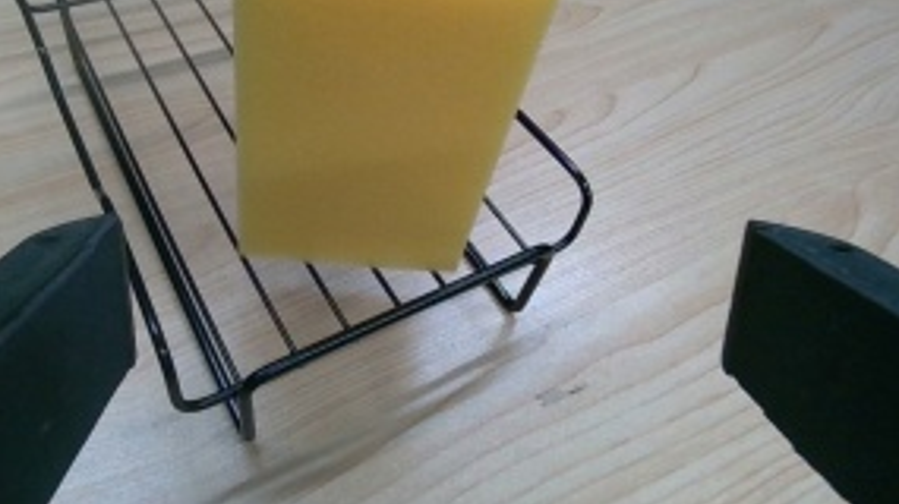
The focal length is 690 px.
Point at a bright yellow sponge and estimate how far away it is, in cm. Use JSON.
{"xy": [395, 67], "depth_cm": 15.6}
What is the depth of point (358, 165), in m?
0.179
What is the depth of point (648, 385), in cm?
24.3
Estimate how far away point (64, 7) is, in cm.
28.4
